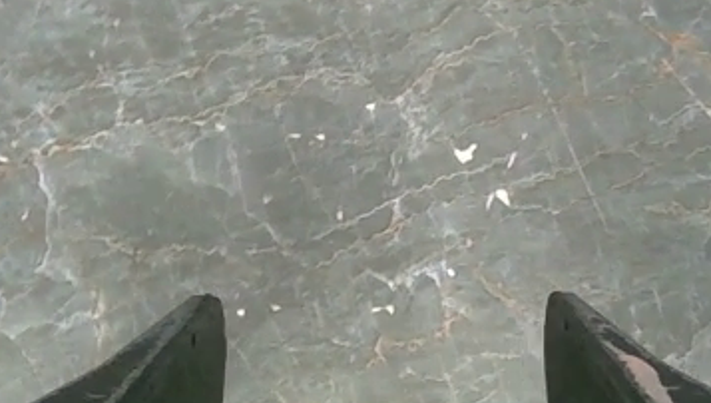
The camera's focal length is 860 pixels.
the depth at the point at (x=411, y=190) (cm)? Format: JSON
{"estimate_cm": 36.1}
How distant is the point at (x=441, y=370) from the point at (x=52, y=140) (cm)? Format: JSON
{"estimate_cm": 17.5}
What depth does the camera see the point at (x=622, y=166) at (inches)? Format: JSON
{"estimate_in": 15.6}
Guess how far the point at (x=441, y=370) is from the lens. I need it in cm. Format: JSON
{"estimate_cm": 35.3}
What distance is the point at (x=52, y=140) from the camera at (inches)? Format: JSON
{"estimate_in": 12.6}
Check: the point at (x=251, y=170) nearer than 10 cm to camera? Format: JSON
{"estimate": false}
